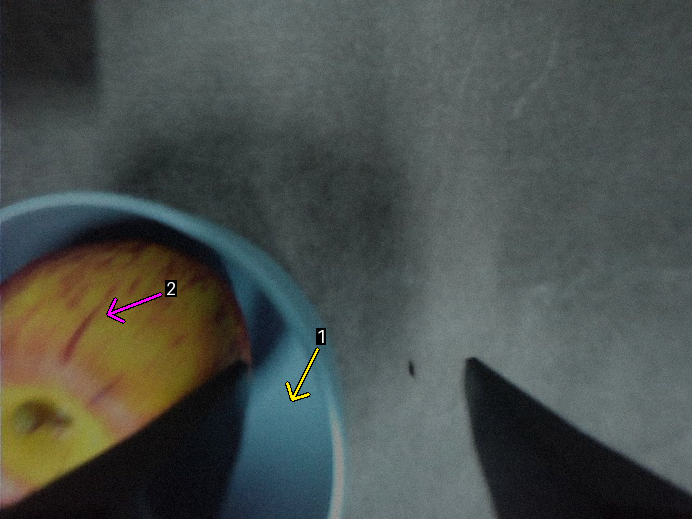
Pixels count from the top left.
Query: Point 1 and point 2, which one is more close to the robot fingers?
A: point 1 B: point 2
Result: A
